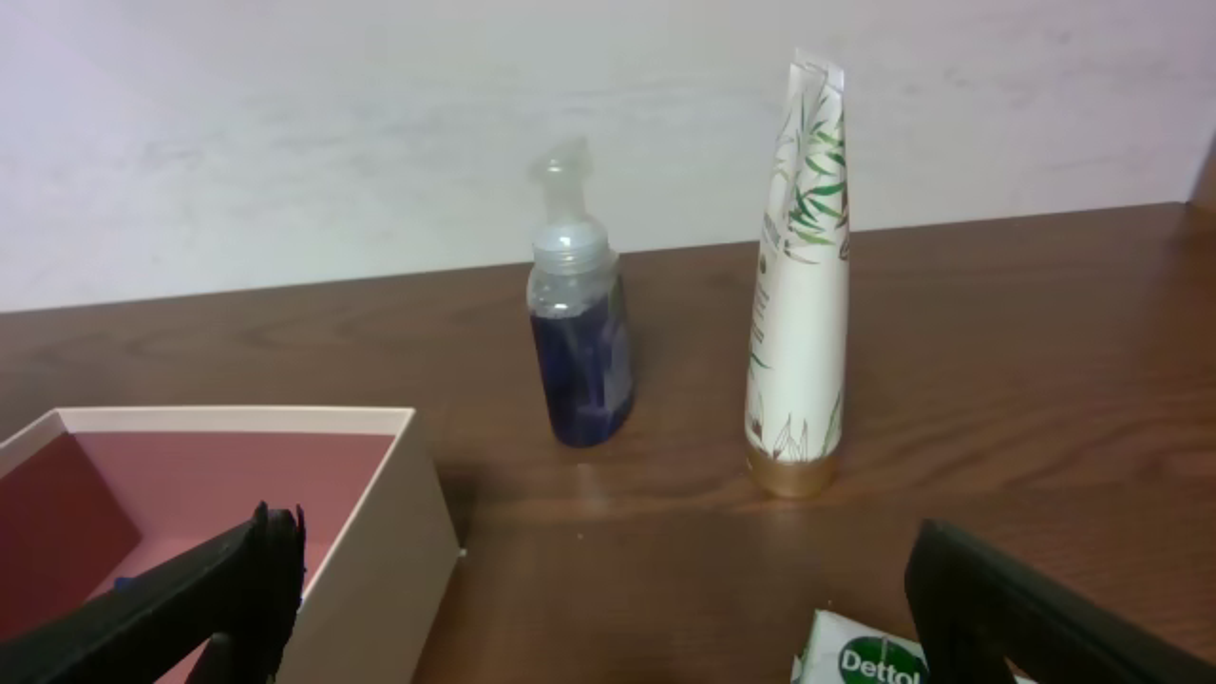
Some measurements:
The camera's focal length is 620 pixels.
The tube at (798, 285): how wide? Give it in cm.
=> The tube at (798, 285): about 4.0 centimetres.
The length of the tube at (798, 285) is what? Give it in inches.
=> Roughly 8.2 inches at its longest.
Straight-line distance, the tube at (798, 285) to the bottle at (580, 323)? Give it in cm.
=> It comes to 11.9 centimetres.
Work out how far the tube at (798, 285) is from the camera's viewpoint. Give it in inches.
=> It's about 10.3 inches away.
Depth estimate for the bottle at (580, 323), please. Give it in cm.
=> About 33.1 centimetres from the camera.
